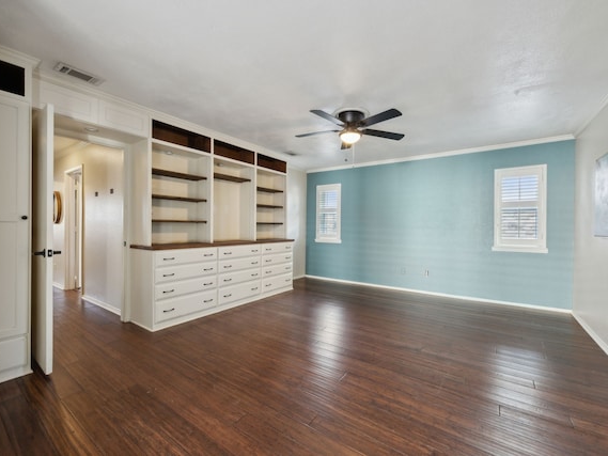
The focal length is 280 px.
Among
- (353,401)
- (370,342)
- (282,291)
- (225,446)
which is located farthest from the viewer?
(282,291)

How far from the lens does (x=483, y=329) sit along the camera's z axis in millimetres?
3359

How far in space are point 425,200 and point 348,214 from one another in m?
1.62

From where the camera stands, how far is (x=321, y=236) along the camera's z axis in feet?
21.6

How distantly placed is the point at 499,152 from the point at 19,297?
6.13m

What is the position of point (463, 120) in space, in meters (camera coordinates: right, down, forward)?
(1.99, -1.35, 3.45)

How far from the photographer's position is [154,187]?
12.6 feet

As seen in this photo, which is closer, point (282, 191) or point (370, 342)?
point (370, 342)

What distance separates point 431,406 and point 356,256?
163 inches

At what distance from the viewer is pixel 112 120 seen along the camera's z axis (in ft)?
10.0

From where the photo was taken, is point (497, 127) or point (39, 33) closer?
point (39, 33)

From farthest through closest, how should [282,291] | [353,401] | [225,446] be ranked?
[282,291], [353,401], [225,446]

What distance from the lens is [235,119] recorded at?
3.60 metres

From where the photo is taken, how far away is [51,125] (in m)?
2.29

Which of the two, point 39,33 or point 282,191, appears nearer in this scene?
point 39,33

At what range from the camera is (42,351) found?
7.65ft

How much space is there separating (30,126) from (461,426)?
12.7 ft

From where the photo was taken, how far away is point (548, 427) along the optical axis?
1.71 m

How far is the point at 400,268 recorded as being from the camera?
17.8ft

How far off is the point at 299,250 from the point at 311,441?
16.6ft

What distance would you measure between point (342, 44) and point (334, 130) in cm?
143

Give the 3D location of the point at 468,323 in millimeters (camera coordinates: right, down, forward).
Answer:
(2140, 1235, 3585)

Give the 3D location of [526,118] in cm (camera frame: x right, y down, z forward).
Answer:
(271, -134, 335)
